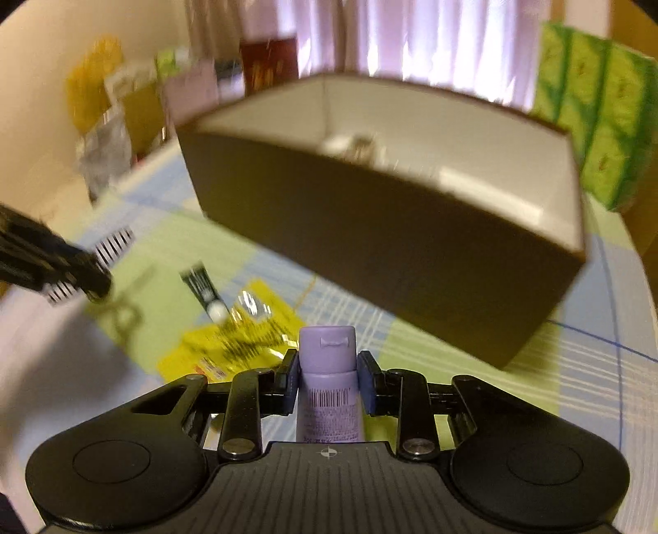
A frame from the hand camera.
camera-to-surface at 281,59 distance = 43 cm
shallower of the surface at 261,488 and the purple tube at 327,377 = the surface at 261,488
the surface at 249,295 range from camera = 24 cm
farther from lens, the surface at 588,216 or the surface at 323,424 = the surface at 588,216
